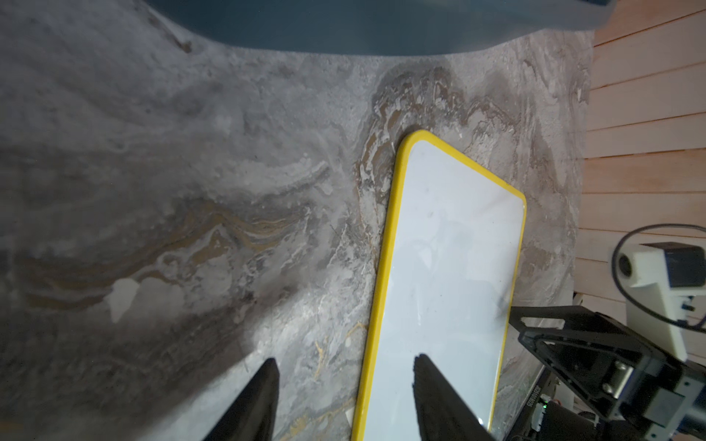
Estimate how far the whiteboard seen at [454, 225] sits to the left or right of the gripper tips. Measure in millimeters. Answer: 84 millimeters to the right.
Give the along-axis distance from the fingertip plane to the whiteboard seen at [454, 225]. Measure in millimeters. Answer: 108 millimeters.
